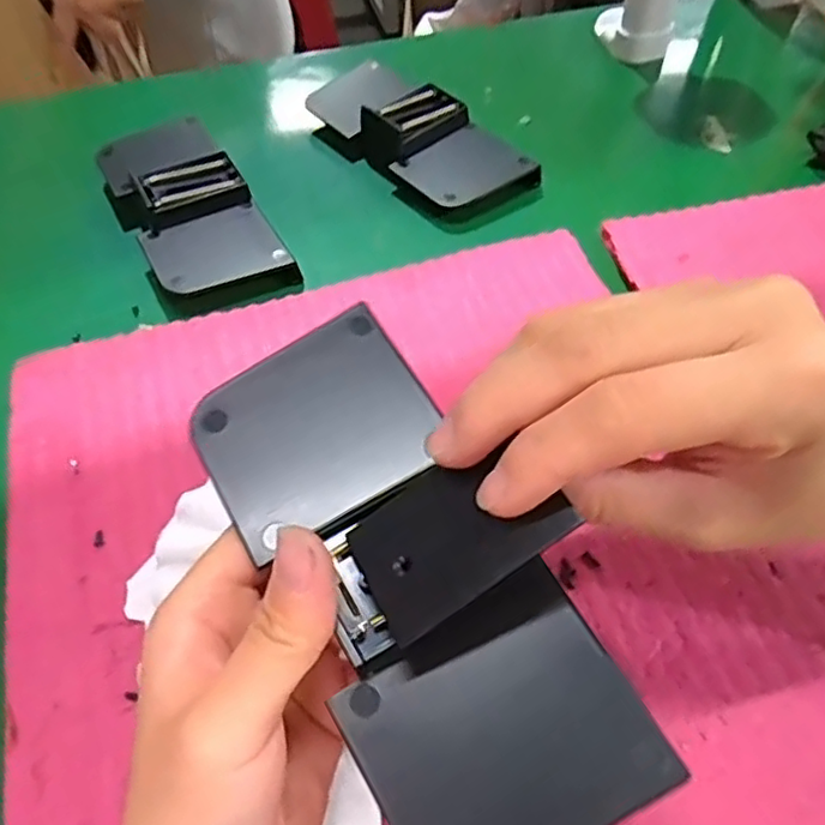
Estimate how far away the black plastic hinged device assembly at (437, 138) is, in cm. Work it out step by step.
Edges: (330, 81), (508, 196)
Actual size ≈ 13.9 cm
Apparent size = √((508 - 330)² + (196 - 81)²) = 212 px
Focal length ≈ 730 px
Depth = focal length · actual size / apparent size = 730 · 13.9 / 212 = 47.9 cm
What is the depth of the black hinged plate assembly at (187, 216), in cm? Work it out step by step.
Edges: (150, 127), (241, 304)
Actual size ≈ 12.1 cm
Apparent size = √((241 - 150)² + (304 - 127)²) = 199 px
Depth = focal length · actual size / apparent size = 730 · 12.1 / 199 = 44.4 cm
